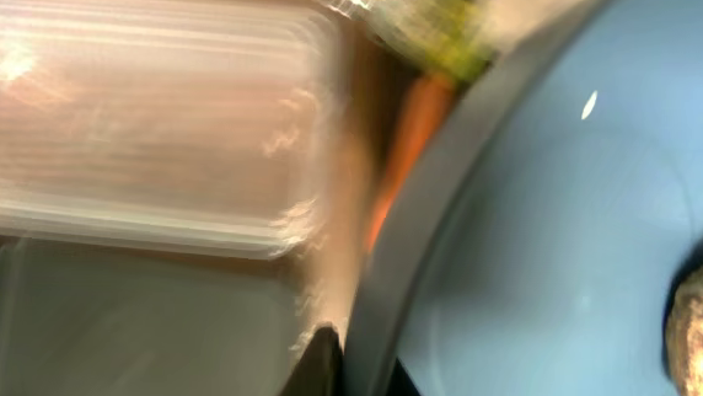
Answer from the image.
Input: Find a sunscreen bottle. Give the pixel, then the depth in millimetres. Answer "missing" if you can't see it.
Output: missing
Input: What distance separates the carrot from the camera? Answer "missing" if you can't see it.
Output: 295 mm.
